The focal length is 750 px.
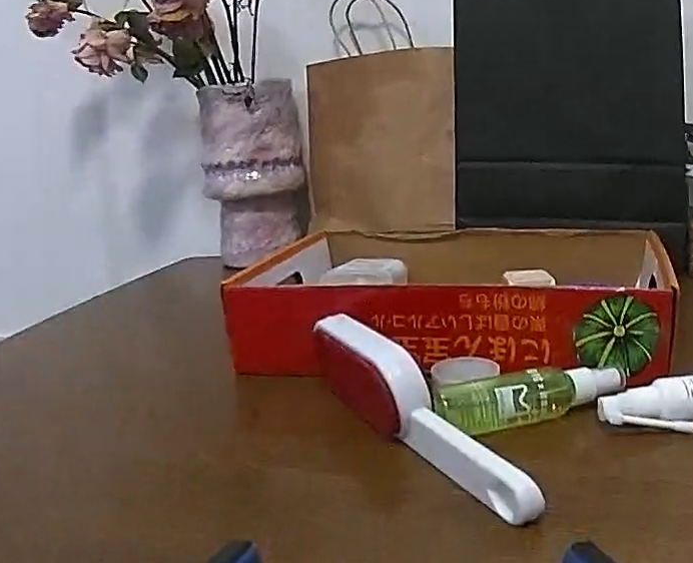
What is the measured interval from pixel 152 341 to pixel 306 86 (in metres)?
0.430

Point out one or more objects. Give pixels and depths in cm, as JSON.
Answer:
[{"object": "brown wooden table", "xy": [112, 420], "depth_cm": 50.6}]

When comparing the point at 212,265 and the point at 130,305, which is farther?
the point at 212,265

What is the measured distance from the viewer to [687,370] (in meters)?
0.501

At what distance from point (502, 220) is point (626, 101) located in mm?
192

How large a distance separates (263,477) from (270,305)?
165 millimetres

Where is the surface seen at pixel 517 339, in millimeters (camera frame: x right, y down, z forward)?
(115, 38, 494)

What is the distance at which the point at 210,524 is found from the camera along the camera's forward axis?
14.27 inches

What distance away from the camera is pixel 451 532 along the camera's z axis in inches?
13.15

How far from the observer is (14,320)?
1329mm

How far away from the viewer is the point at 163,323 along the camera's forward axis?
735 mm

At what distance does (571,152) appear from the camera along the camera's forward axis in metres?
0.770

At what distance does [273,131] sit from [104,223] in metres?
0.413

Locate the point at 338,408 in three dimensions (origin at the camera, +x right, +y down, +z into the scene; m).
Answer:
(-0.005, 0.084, 0.492)

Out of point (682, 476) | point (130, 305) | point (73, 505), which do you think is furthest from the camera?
point (130, 305)

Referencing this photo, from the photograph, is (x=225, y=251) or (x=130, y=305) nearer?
(x=130, y=305)

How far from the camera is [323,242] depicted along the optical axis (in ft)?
2.484

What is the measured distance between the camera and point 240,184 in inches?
36.35
